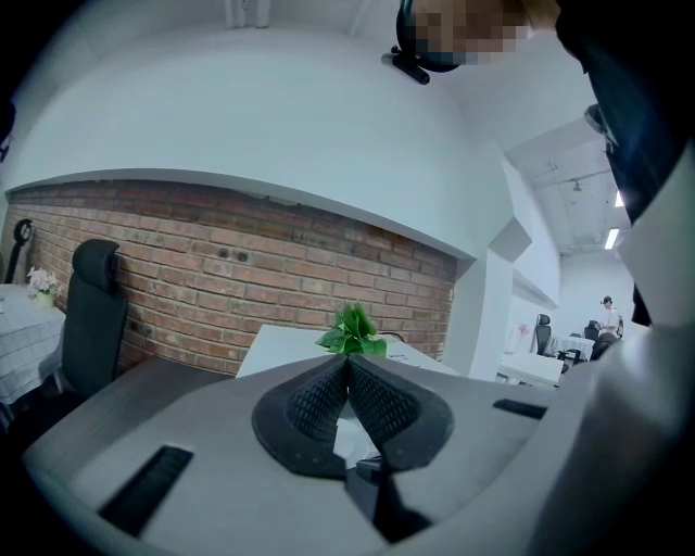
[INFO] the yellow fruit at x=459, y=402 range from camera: Not in view.
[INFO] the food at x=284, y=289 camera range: No food in this image.
[INFO] pixel of the brick wall: x=218, y=283
